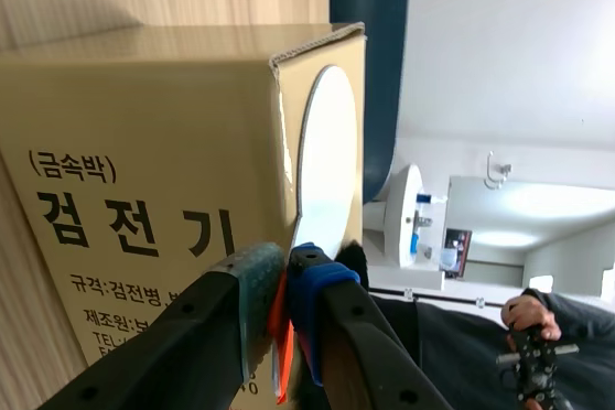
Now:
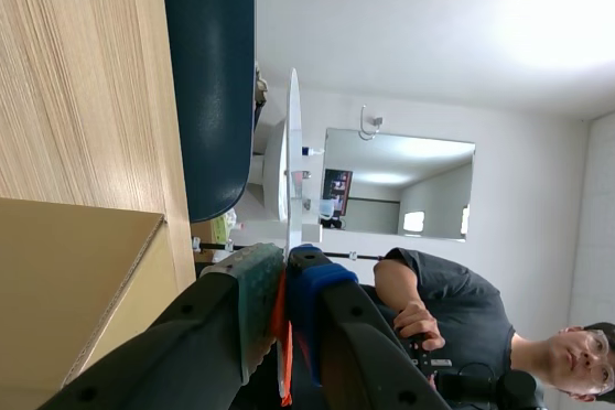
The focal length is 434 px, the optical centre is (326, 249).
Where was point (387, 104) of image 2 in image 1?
[516, 152]
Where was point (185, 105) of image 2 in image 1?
hidden
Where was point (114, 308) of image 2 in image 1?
[324, 47]
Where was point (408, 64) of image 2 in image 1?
[542, 108]
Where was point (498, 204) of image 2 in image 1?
out of view
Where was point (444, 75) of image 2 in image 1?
[584, 118]
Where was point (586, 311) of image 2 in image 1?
out of view
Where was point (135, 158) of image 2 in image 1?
hidden
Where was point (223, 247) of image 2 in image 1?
hidden
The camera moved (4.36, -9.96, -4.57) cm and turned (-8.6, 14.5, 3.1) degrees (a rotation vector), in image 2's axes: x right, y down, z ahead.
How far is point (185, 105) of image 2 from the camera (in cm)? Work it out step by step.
In image 1: hidden, so can't triangulate
Depth ~ 51.8 cm
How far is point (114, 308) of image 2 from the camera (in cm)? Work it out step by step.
In image 1: (324, 47)
Lens distortion: small
Corrected for the turn = (324, 47) rotated by (8.6, -14.5, -3.1) degrees = (192, -46)
Disparity in y = -46 - 308 = -354 px
Pixels from centre = -46 - 249 = -295 px
Depth = (focal length * move down - pixels from centre * move ahead) / disparity = (434 * (-9.96) - (-295) * (-4.57)) / (-354) = (-4322.64 - 1348.15) / (-354) = -5670.79 / (-354) = 16.0 cm
